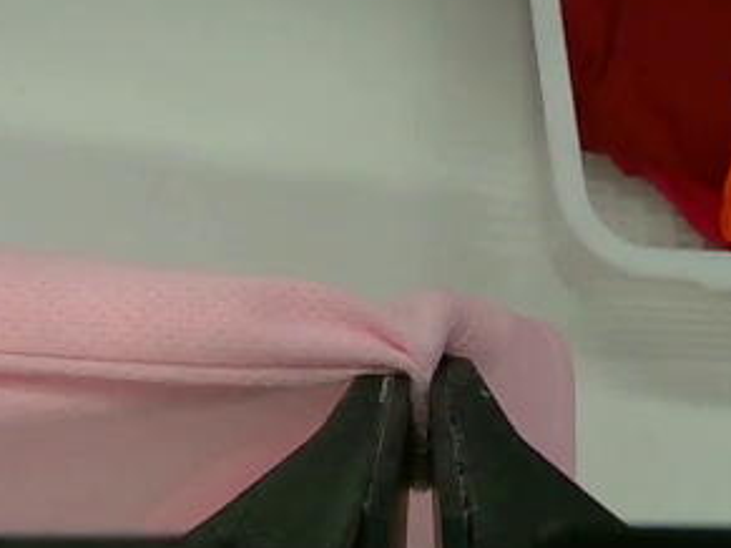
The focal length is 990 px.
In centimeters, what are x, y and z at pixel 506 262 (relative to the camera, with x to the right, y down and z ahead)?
(7.2, -0.6, 50.4)

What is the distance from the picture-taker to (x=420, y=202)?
1.662ft

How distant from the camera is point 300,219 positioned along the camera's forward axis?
1.604ft

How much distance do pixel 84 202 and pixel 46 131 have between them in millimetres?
41

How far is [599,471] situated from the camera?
1.552 feet

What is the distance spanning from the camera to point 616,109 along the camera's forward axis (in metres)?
0.49

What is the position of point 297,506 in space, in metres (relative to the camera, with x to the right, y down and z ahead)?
(-0.006, 0.020, 0.088)

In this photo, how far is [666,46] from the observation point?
1.557 ft

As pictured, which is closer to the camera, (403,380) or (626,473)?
(403,380)

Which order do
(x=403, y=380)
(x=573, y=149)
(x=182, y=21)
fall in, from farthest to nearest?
(x=182, y=21)
(x=573, y=149)
(x=403, y=380)

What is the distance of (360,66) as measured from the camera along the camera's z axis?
1.739 feet

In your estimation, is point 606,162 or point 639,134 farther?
point 606,162

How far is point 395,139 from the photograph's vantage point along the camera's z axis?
518 mm

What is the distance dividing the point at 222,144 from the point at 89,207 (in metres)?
0.07

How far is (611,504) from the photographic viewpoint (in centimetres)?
46.8

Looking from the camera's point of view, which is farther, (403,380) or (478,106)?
(478,106)

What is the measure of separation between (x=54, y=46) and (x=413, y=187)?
0.632ft

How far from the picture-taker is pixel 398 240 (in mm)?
497

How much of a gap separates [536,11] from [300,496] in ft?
1.26

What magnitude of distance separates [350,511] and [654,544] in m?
0.05

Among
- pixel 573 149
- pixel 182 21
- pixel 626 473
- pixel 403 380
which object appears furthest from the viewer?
pixel 182 21

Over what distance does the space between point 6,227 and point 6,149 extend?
4.0 cm

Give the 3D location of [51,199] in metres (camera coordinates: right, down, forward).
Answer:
(-0.145, -0.035, 0.466)
